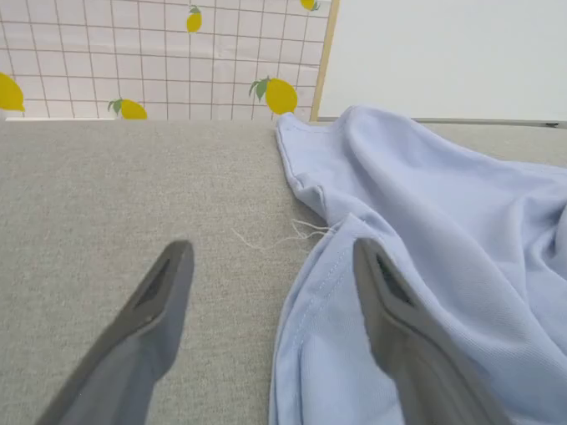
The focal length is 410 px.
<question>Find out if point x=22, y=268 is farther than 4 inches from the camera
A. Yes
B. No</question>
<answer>A. Yes</answer>
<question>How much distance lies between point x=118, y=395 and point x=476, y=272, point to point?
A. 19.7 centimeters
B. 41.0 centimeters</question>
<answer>A. 19.7 centimeters</answer>
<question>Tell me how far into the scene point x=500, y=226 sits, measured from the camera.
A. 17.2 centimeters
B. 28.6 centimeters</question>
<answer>B. 28.6 centimeters</answer>
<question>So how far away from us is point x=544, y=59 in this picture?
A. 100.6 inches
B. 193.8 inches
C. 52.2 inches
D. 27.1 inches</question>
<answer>C. 52.2 inches</answer>
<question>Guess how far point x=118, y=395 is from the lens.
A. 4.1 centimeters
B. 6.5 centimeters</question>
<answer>B. 6.5 centimeters</answer>
